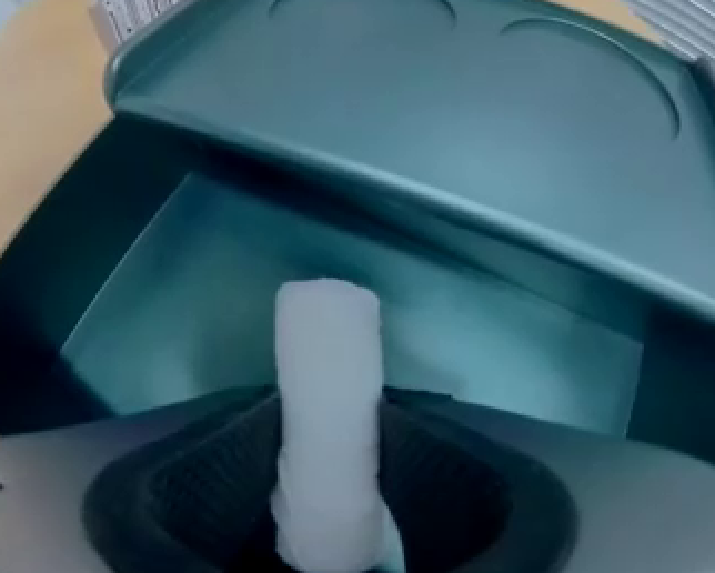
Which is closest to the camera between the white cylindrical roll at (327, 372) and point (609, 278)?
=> point (609, 278)
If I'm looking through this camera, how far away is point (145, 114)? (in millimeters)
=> 97 mm
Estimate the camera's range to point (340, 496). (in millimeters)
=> 108 mm
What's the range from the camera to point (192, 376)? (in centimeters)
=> 12.7 cm
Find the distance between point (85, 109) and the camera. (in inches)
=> 7.4 in
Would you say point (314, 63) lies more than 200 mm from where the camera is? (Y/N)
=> N
